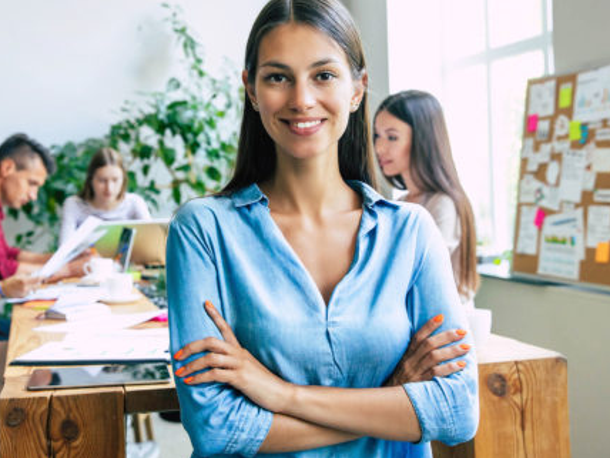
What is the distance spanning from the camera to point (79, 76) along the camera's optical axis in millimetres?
4968

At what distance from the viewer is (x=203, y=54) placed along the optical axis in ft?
16.9

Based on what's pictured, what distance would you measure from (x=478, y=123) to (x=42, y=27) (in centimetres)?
274

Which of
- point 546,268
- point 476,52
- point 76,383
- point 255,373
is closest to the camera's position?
point 255,373

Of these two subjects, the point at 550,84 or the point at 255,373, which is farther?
the point at 550,84

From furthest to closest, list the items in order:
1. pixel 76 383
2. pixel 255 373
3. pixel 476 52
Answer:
pixel 476 52 > pixel 76 383 > pixel 255 373

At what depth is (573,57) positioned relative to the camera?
10.3ft

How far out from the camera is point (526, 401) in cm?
140

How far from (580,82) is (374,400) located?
92.7 inches

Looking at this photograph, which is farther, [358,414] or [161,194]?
[161,194]

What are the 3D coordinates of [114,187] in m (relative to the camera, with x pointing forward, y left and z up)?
(4.12, 1.00, 0.22)

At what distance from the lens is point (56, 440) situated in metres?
1.31

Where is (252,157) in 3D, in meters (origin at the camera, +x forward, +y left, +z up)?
(1.33, 0.09, 0.12)

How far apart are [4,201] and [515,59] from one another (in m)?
2.72

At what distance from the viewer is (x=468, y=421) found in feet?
3.86

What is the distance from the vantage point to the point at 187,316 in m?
1.14

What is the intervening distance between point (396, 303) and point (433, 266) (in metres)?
0.09

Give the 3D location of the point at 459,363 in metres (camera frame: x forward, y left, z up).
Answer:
(1.19, -0.23, -0.20)

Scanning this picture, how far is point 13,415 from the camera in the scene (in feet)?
4.24

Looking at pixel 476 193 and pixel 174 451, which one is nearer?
pixel 174 451

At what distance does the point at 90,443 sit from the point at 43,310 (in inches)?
42.9

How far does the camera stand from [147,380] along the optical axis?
1403 mm

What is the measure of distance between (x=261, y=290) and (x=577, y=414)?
2.31 m
